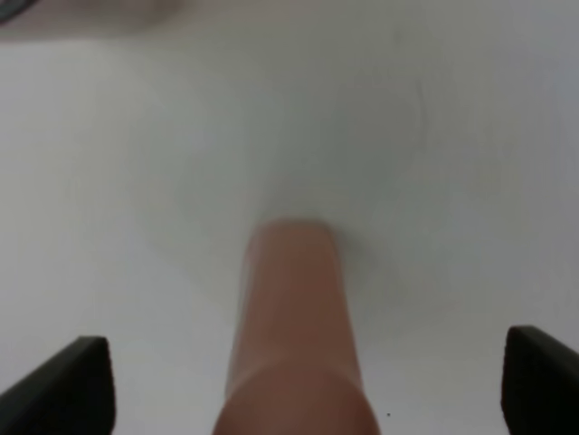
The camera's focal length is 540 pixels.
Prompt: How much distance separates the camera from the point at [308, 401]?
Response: 9.1 cm

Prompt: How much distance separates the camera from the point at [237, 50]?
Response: 15.3 cm

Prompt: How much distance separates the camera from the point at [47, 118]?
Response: 15.8 cm

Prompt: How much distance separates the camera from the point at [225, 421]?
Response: 9.4 cm

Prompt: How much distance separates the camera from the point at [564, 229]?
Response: 17.4 cm

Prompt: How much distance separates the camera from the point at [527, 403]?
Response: 10.8 cm

